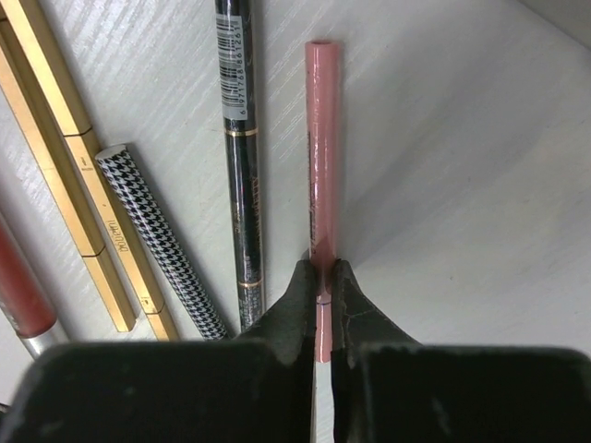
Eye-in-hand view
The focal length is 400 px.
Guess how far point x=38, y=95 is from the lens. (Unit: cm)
11.6 cm

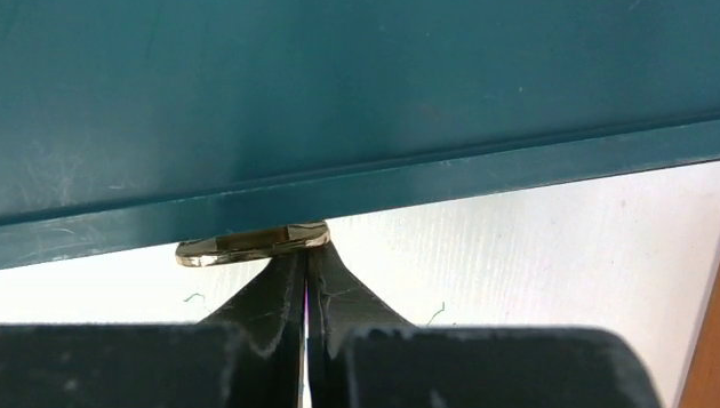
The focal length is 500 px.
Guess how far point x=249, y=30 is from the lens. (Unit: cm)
8.1 cm

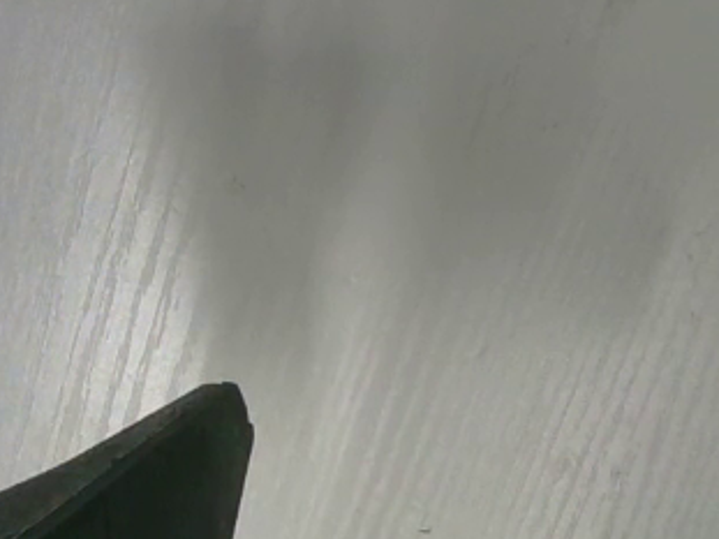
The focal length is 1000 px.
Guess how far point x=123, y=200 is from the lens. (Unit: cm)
18.1 cm

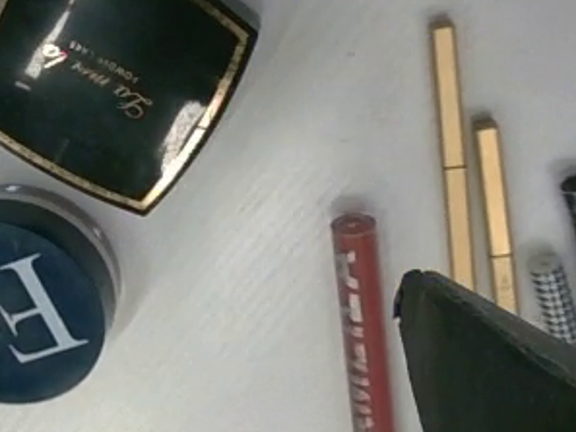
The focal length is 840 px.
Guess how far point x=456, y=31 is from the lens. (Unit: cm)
22.9 cm

